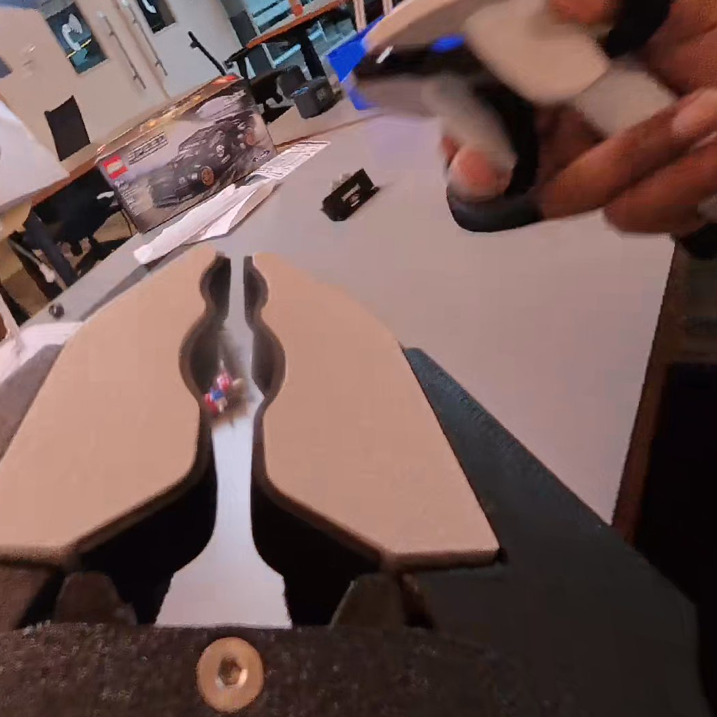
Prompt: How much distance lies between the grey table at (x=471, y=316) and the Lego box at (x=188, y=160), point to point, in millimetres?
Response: 627 millimetres.

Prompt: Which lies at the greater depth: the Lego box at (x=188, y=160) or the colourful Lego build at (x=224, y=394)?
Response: The Lego box.

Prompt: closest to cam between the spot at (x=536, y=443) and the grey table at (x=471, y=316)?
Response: The spot at (x=536, y=443).

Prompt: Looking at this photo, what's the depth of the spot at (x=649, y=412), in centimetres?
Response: 28.2 centimetres.

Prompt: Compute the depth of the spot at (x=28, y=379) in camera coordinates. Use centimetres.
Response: 7.8 centimetres.

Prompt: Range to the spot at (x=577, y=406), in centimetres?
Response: 28.6 centimetres.

